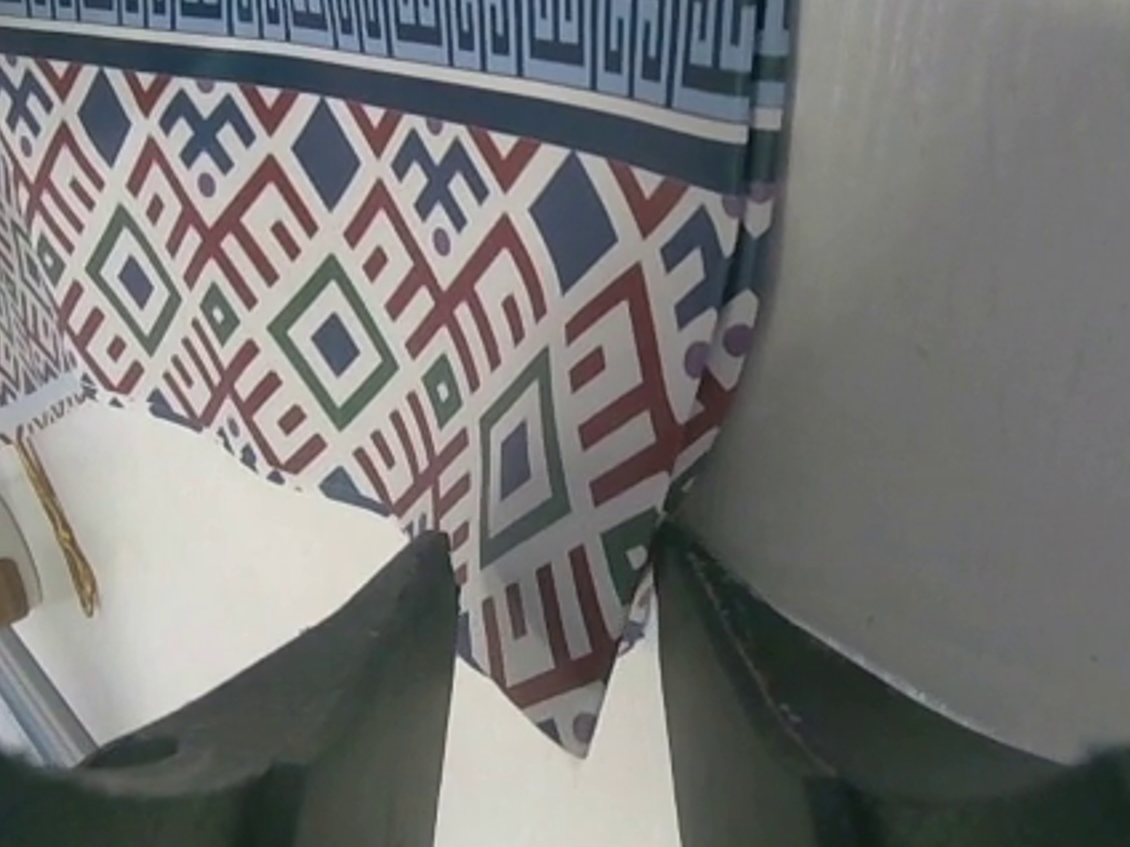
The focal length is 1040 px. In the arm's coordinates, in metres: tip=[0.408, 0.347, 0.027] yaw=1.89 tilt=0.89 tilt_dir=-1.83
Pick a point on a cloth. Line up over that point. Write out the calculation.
Cloth: pixel (366, 171)
Where the gripper would land: (587, 534)
Gap right in the picture ≈ -0.057 m
Gap up in the picture ≈ 0.044 m
Picture right, in the arm's axes = (cos(yaw), sin(yaw)) = (cos(1.89), sin(1.89)) = (-0.314, 0.949)
Picture up, in the arm's axes = (-sin(yaw), cos(yaw)) = (-0.949, -0.314)
Move = gap right · picture right + gap up · picture up = -0.057 · (-0.314, 0.949) + 0.044 · (-0.949, -0.314) = (-0.024, -0.068) m
Target = tip + move = (0.408, 0.347) + (-0.024, -0.068) = (0.384, 0.279) m
Length of the move = √((-0.024)² + (-0.068)²) = 0.072 m
Lined up before moving (within 0.02 m)? 0.072 ≥ 0.02, so no
